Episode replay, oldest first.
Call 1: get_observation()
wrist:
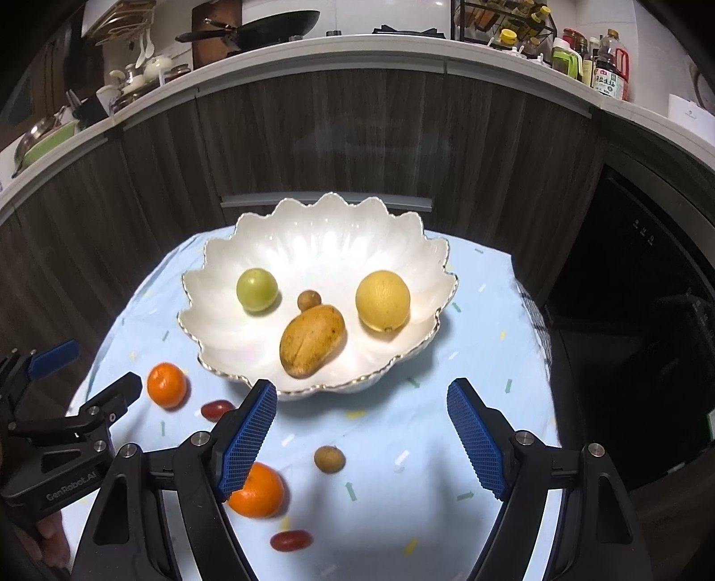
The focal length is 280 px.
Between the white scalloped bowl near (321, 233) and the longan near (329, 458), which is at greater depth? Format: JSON {"result": "white scalloped bowl"}
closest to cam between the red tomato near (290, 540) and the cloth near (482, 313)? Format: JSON {"result": "red tomato"}
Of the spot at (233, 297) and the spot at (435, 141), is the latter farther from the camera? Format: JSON {"result": true}
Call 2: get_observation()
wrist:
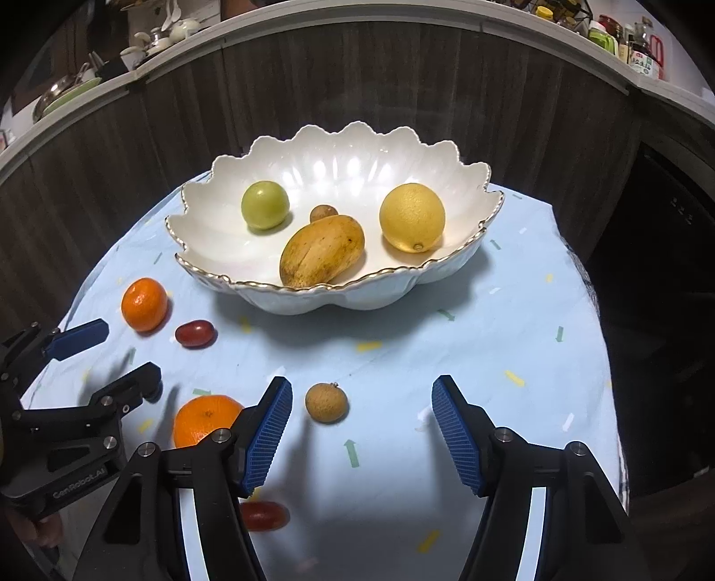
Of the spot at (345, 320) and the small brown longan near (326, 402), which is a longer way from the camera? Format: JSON {"result": "spot at (345, 320)"}
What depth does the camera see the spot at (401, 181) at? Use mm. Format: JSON {"result_mm": 287}
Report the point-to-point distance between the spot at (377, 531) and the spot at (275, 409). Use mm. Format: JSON {"result_mm": 86}
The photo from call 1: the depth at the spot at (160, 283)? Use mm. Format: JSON {"result_mm": 339}
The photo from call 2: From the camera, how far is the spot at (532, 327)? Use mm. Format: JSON {"result_mm": 177}
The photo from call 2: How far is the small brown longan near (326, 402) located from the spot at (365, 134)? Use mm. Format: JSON {"result_mm": 306}
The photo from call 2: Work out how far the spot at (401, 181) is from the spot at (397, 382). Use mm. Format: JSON {"result_mm": 228}
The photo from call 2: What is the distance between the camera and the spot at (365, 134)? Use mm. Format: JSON {"result_mm": 291}
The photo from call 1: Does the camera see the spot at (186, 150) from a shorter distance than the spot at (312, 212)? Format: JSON {"result": false}
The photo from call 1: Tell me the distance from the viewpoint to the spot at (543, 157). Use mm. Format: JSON {"result_mm": 453}
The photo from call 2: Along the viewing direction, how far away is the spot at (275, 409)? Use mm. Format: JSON {"result_mm": 95}
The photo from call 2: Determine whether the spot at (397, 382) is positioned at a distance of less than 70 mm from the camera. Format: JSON {"result": false}
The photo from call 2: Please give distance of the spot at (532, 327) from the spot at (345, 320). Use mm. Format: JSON {"result_mm": 139}
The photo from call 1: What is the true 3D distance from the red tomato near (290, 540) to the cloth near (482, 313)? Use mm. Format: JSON {"result_mm": 292}
